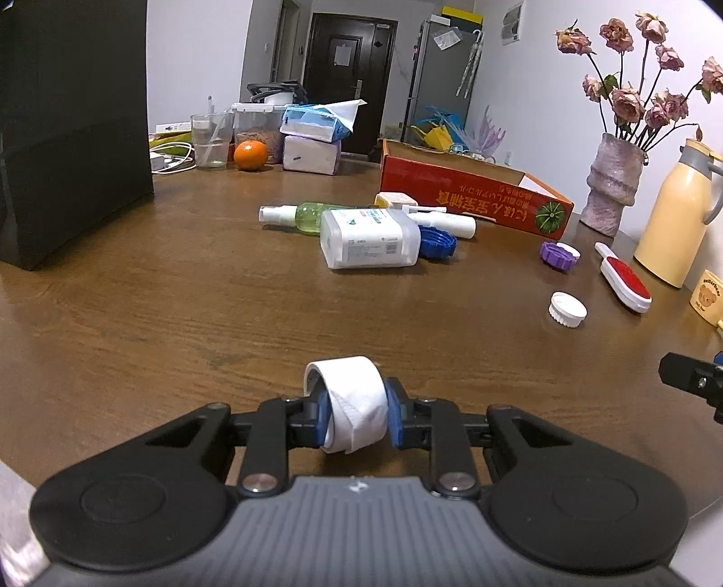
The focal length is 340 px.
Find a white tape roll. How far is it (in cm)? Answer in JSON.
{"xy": [352, 379], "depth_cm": 13.5}
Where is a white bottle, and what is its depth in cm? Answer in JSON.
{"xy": [377, 237], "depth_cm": 29.2}
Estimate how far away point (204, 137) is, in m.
0.519
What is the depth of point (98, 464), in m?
0.051
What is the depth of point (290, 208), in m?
0.351
